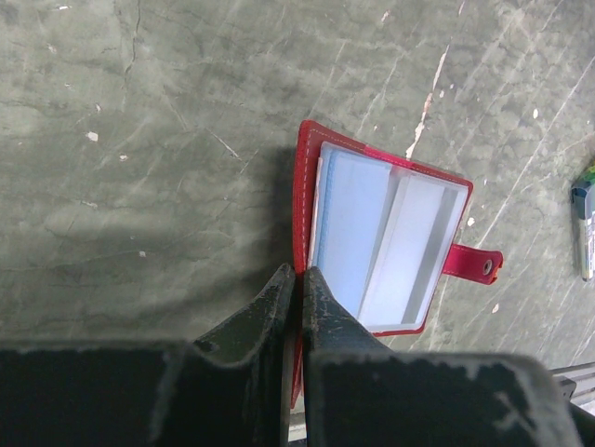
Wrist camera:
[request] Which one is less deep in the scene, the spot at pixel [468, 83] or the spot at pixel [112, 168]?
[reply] spot at pixel [112, 168]
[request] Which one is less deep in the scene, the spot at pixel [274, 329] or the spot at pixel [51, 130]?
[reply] spot at pixel [274, 329]
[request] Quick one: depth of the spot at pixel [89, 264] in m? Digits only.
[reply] 0.142
